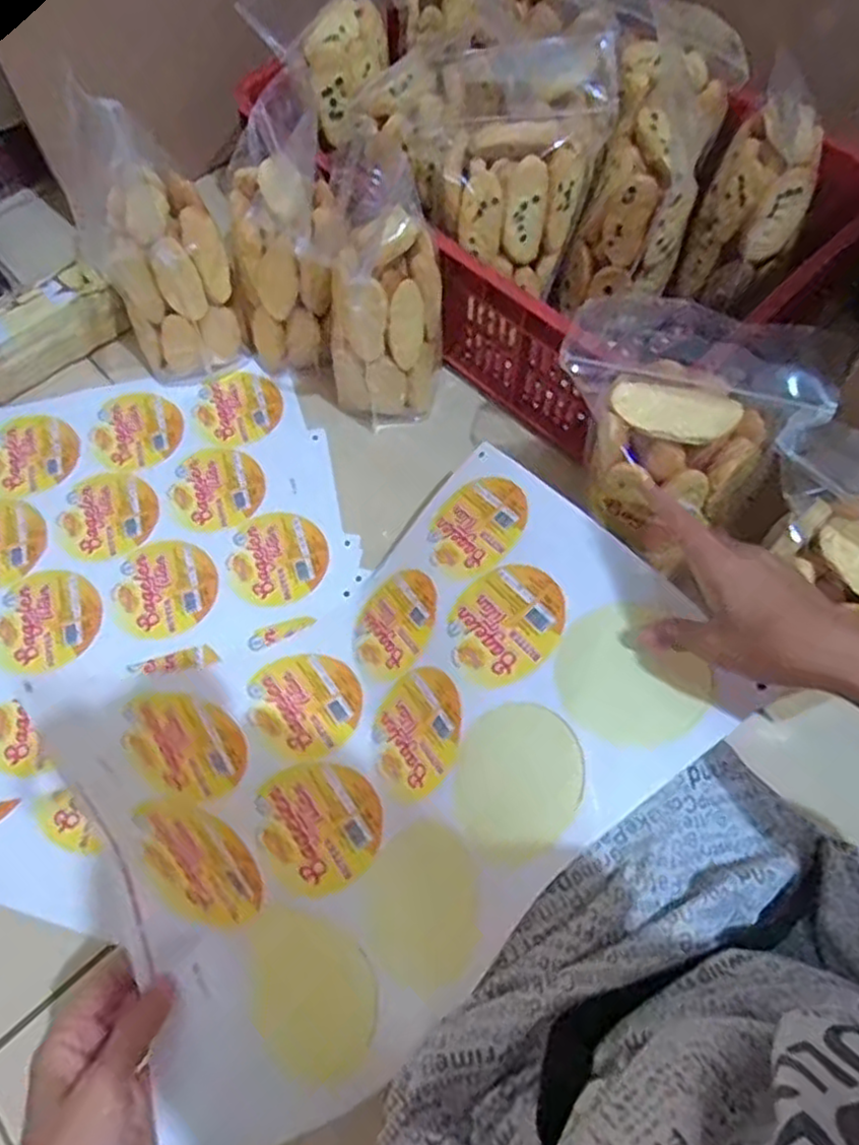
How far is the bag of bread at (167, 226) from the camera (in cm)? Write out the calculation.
Endpoints: (71, 73), (236, 365)
Actual size: about 32.9 cm
Size in the image = sqrt((236 - 71)^2 + (365 - 73)^2) = 335 px
Focal length: about 720 px
Distance from the camera = focal length * actual size / size in the image = 720 * 32.9 / 335 = 70.7 cm
